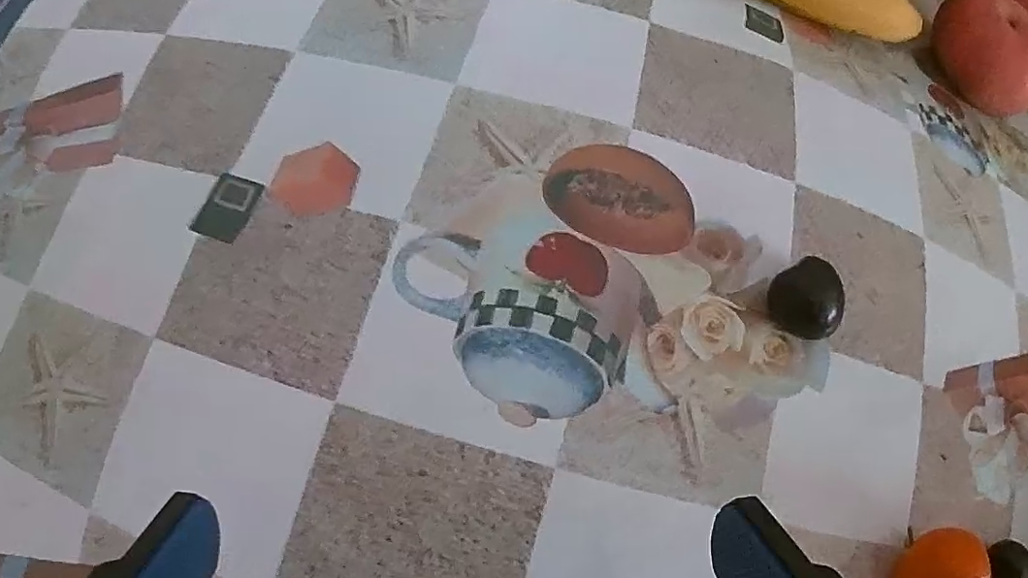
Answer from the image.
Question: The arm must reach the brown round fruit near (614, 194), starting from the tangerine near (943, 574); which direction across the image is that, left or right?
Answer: left

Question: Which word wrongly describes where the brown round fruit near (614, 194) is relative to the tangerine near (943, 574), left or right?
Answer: right

